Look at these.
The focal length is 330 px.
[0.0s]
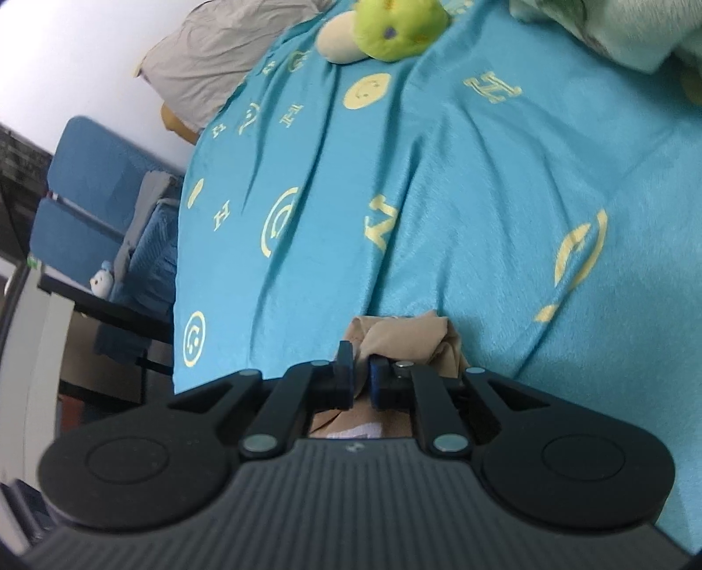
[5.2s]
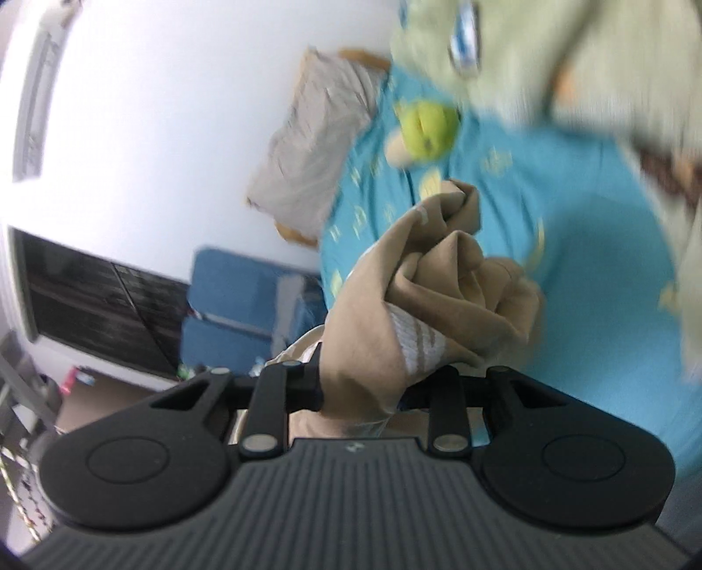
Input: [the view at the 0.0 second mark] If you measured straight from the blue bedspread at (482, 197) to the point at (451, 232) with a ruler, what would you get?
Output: Between the blue bedspread at (482, 197) and the point at (451, 232), the distance is 3.1 cm.
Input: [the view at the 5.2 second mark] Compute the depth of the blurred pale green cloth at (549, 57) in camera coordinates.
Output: The blurred pale green cloth at (549, 57) lies at roughly 15.7 cm from the camera.
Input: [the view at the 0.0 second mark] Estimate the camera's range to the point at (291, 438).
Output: The distance from the camera to the point at (291, 438) is 6.1 cm.
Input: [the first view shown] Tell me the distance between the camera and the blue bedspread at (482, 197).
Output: The image puts the blue bedspread at (482, 197) at a depth of 19.0 cm.
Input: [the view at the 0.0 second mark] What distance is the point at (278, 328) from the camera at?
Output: The depth at the point at (278, 328) is 27.0 cm.
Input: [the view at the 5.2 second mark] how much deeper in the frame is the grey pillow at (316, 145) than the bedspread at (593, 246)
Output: Subtracting the depth of the bedspread at (593, 246) from that of the grey pillow at (316, 145) gives 82.9 cm.
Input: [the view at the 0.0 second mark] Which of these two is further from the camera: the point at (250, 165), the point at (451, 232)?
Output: Depth comparison of the point at (250, 165) and the point at (451, 232): the farther is the point at (250, 165).
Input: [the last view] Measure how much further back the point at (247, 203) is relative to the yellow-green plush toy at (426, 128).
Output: Seen from the camera, the point at (247, 203) lies further off than the yellow-green plush toy at (426, 128) by about 73.9 cm.
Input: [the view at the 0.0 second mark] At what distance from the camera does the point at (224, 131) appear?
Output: Measured from the camera, the point at (224, 131) is 67.4 cm away.
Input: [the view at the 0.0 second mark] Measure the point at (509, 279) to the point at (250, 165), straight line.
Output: The distance separating the point at (509, 279) and the point at (250, 165) is roughly 42.1 cm.
